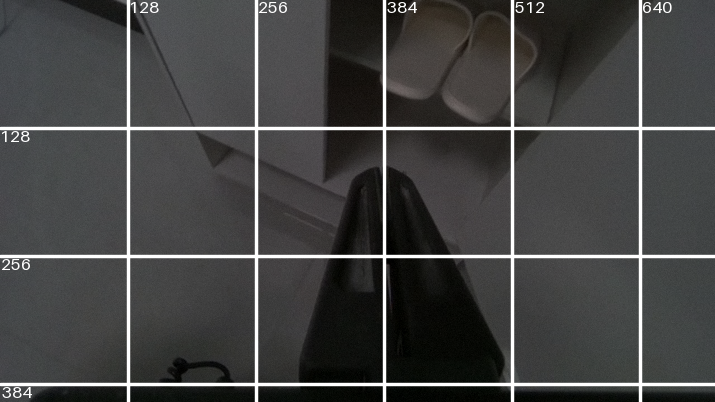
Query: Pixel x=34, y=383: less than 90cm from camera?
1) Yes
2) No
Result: 1
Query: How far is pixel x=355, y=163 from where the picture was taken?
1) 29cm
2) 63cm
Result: 2
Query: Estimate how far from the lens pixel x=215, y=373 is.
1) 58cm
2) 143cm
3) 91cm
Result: 1
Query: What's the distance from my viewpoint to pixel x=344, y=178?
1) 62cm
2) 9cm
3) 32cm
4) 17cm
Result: 1
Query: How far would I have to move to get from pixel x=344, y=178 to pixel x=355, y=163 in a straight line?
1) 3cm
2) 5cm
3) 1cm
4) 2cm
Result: 1
